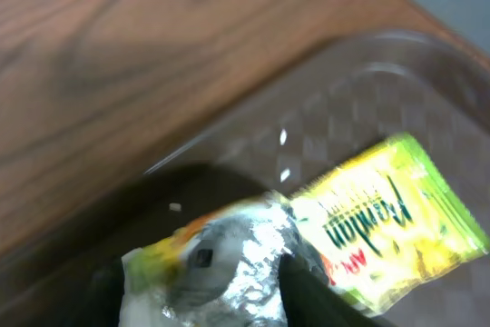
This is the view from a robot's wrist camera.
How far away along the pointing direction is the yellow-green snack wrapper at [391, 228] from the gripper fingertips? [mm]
30
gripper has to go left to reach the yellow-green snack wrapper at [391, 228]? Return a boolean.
false
